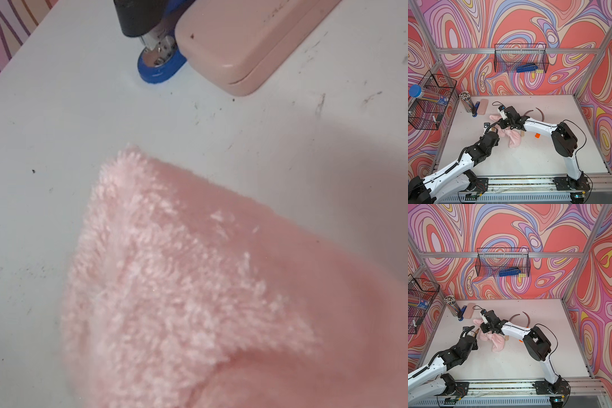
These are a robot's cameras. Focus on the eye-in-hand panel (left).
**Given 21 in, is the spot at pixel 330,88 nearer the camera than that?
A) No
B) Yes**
B

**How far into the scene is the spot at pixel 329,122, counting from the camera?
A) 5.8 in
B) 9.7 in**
B

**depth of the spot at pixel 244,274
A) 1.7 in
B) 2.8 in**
B

